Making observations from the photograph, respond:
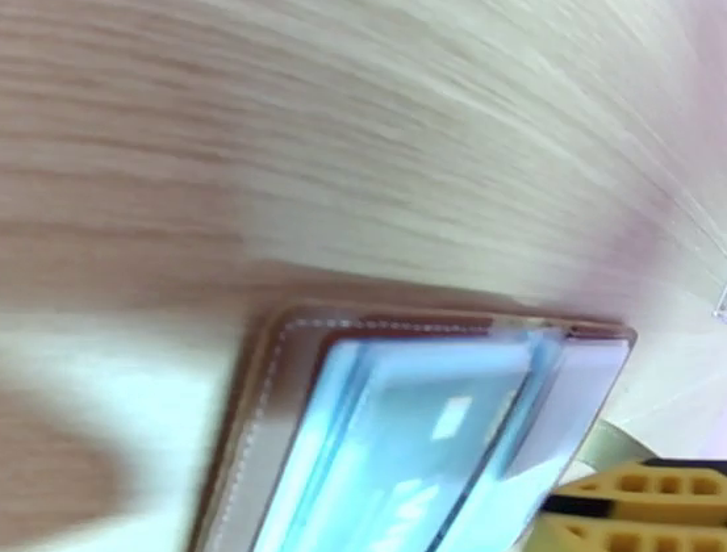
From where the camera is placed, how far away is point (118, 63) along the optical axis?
0.198ft

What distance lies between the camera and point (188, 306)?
0.082 metres

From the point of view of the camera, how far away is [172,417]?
8.8 centimetres

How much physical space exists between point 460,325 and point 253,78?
6.8 cm

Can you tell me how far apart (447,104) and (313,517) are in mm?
85

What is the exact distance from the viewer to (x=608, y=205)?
14.3 cm

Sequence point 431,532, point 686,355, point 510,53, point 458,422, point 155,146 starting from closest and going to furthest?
point 155,146, point 510,53, point 458,422, point 431,532, point 686,355

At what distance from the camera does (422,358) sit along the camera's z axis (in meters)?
0.104

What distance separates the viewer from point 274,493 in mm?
100

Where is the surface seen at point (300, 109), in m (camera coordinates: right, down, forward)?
(-0.009, -0.025, 0.079)

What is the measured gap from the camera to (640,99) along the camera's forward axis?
0.133 metres

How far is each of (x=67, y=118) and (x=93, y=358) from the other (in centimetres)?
3.6

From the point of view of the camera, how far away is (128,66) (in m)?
0.061

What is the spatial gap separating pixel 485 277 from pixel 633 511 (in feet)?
0.267

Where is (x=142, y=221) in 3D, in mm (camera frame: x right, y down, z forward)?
(-30, -8, 72)

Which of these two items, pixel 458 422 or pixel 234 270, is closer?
pixel 234 270

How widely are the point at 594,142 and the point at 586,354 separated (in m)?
0.062

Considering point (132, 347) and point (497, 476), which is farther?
point (497, 476)

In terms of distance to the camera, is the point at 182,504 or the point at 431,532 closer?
the point at 182,504

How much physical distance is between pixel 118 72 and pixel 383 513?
0.350 feet

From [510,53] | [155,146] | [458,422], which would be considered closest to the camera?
[155,146]

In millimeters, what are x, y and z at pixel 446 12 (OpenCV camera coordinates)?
(15, -45, 85)

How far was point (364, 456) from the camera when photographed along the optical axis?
0.350 feet
